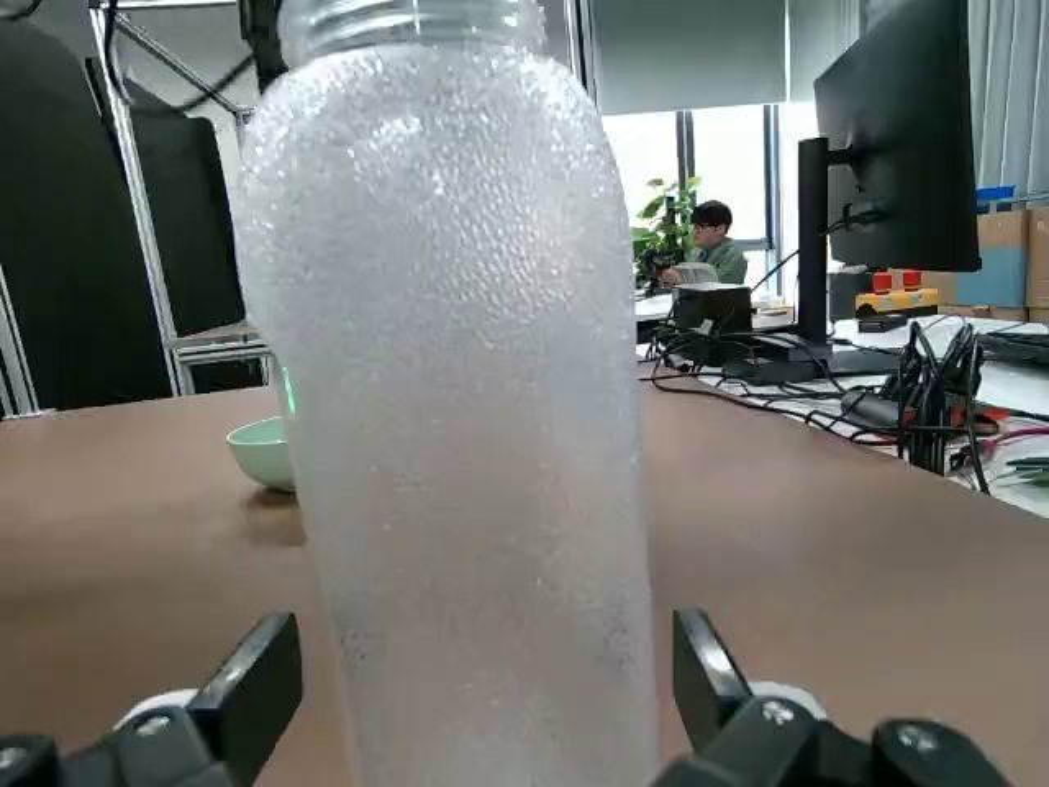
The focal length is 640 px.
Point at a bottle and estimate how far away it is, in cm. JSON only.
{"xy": [461, 412], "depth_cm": 12.1}
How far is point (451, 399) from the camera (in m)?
0.12
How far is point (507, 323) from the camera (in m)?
0.12
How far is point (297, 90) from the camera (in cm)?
11.3
